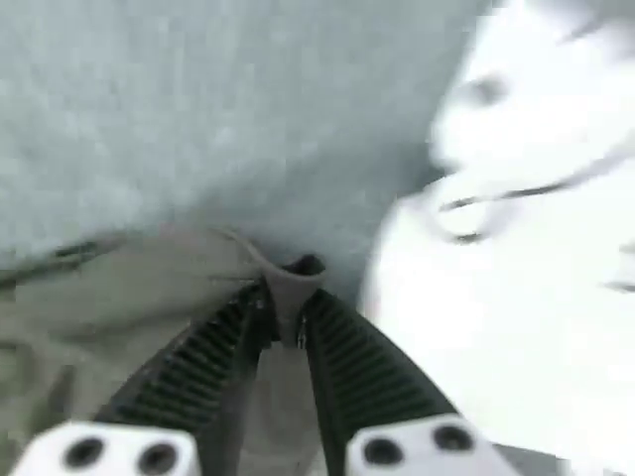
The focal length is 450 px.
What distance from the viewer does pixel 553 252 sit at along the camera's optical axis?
15.5 cm

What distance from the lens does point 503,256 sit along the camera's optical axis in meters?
0.157

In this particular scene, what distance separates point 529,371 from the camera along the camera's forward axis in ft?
0.553

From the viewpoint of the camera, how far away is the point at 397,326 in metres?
0.171

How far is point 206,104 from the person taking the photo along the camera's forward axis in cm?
15.4

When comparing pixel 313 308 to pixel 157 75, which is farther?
pixel 157 75

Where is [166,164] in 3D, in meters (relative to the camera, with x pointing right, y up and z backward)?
(-0.052, 0.025, -0.163)

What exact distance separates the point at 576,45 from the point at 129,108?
14.8cm

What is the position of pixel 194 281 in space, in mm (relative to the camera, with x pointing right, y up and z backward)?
(-44, -18, -169)

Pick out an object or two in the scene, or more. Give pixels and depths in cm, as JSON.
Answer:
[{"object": "olive shirt", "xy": [120, 288], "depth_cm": 17.1}, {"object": "folded white shirt", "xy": [516, 257], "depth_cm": 15.7}]

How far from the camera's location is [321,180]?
6.47 inches

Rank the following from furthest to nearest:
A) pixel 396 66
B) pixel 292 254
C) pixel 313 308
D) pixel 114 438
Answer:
pixel 292 254, pixel 396 66, pixel 313 308, pixel 114 438

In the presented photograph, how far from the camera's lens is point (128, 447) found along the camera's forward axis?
72 millimetres

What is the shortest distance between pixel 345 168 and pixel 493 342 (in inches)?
3.32

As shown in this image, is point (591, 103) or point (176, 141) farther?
point (176, 141)

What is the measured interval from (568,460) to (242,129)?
0.174m

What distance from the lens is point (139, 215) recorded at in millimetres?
171

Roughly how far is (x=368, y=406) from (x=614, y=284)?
0.119 m
